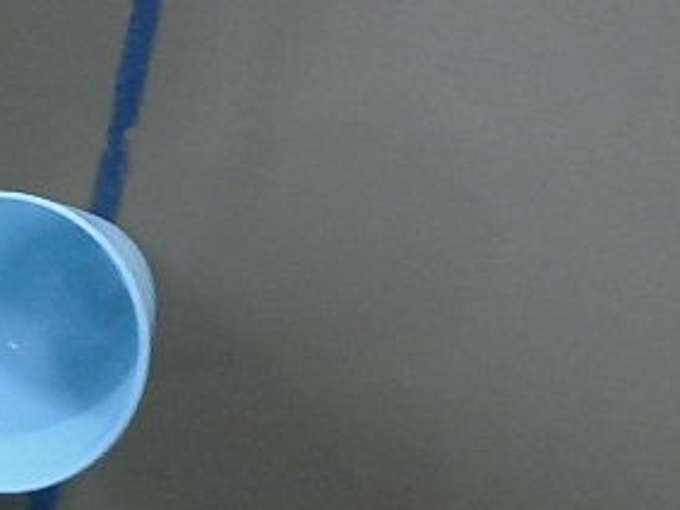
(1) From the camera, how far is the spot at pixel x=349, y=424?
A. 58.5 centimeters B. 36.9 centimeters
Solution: B.
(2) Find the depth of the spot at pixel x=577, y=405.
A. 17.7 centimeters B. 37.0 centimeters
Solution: B.
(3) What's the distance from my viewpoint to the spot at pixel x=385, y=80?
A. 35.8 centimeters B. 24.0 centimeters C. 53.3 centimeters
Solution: A.
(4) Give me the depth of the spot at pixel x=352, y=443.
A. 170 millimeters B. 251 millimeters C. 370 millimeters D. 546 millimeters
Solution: C.
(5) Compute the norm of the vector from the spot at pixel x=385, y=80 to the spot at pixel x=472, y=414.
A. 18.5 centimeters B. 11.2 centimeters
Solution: B.
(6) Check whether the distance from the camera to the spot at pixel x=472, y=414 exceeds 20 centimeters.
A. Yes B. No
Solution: A.
